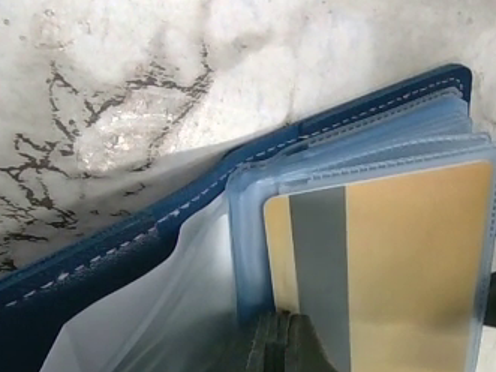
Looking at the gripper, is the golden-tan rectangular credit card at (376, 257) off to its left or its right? Looks like right.
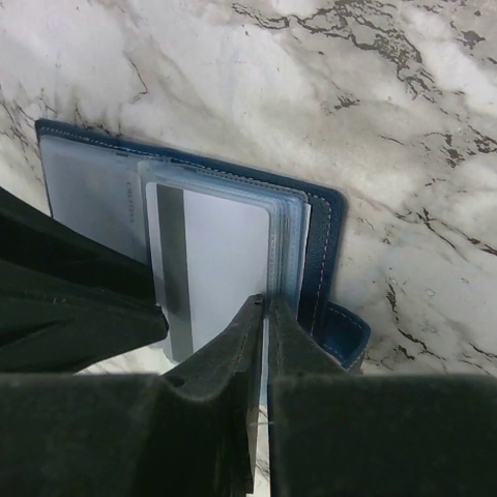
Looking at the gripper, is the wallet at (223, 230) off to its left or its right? Looks like left.
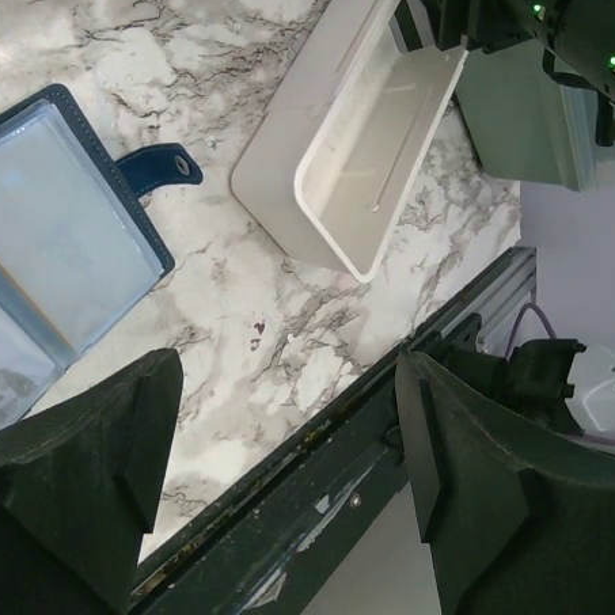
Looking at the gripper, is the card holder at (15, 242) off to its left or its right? Looks like left.
